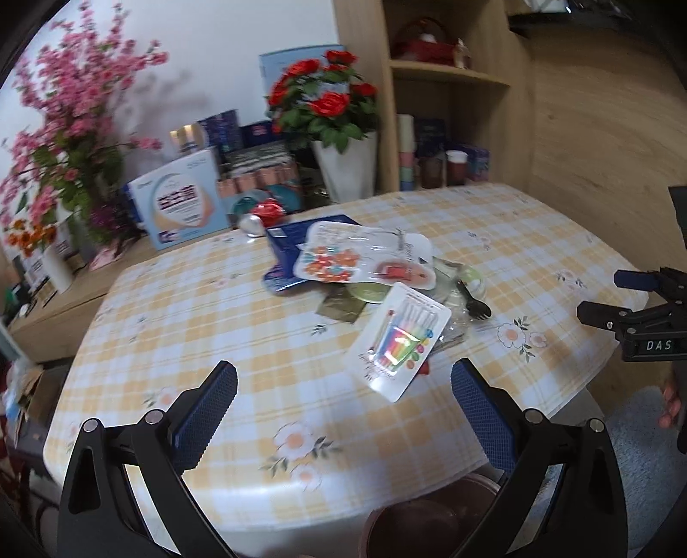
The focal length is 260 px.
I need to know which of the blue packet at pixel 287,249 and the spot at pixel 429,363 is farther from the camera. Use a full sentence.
Of the pair the blue packet at pixel 287,249 and the spot at pixel 429,363, the one farther out is the blue packet at pixel 287,249.

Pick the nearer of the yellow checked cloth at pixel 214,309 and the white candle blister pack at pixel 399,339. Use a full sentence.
Of the yellow checked cloth at pixel 214,309 and the white candle blister pack at pixel 399,339, the camera is closer to the white candle blister pack.

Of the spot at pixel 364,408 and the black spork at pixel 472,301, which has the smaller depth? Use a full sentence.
Measured from the camera, the closer of the spot at pixel 364,408 and the black spork at pixel 472,301 is the spot at pixel 364,408.

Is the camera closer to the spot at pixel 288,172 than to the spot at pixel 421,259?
no

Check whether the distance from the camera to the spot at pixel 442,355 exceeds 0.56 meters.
no

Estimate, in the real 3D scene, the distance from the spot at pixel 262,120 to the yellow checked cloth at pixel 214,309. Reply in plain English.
Straight-line distance, the spot at pixel 262,120 to the yellow checked cloth at pixel 214,309: 0.725 meters.

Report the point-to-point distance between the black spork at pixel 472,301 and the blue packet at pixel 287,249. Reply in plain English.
Straight-line distance, the black spork at pixel 472,301 to the blue packet at pixel 287,249: 0.252 meters.

